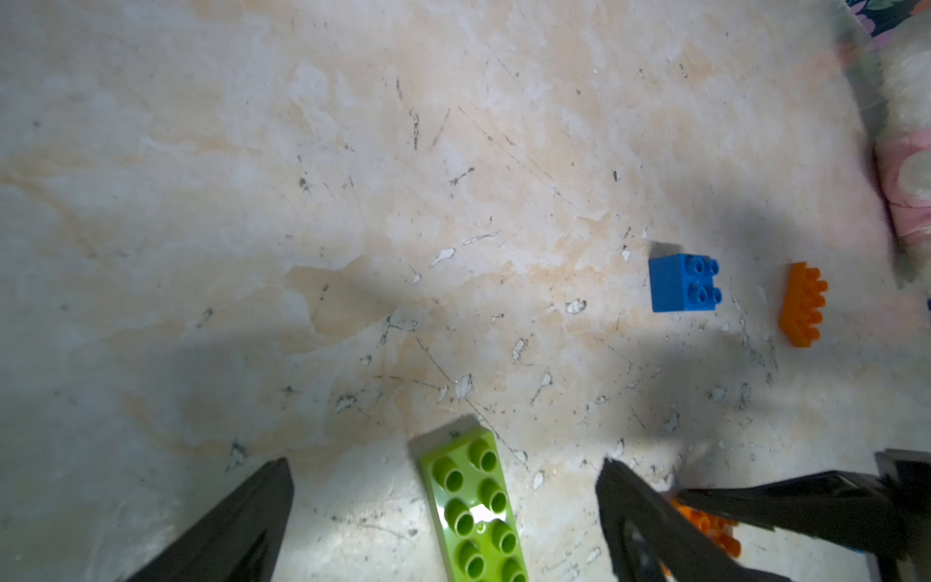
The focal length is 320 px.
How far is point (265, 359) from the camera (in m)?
0.115
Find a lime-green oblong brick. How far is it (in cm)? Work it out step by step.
Pixel: (470, 503)
Edges: (434, 522), (510, 502)
Apparent size = sqrt((510 - 434)^2 + (522 - 502)^2) = 79 px
Real size: about 3.1 cm
Depth = focal length * real size / apparent size = 320 * 3.1 / 79 = 12.6 cm
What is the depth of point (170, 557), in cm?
6.1
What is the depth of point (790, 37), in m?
0.342
